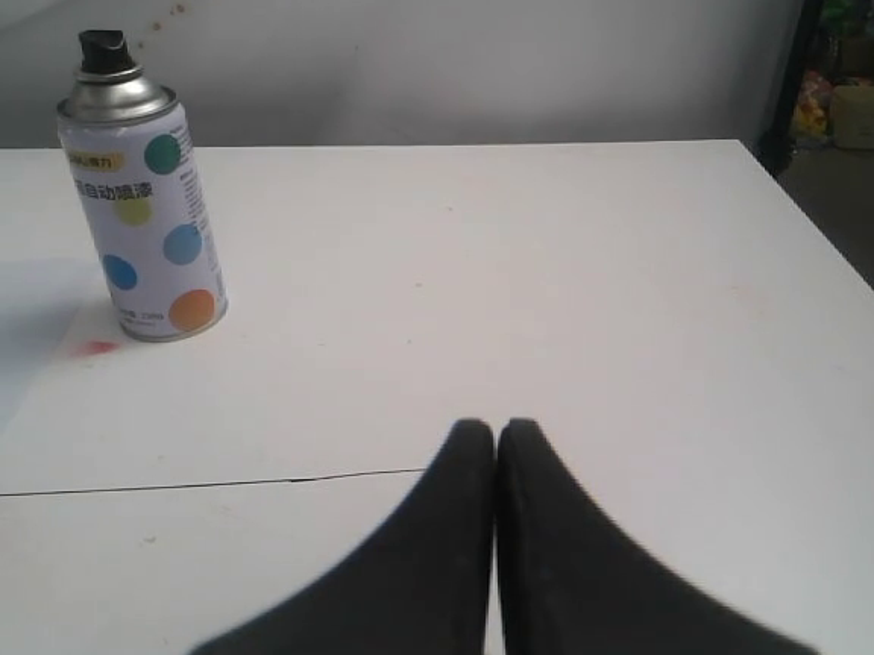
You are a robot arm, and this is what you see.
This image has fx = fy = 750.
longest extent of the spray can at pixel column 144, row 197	17 cm.
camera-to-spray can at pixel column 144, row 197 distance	39 cm.
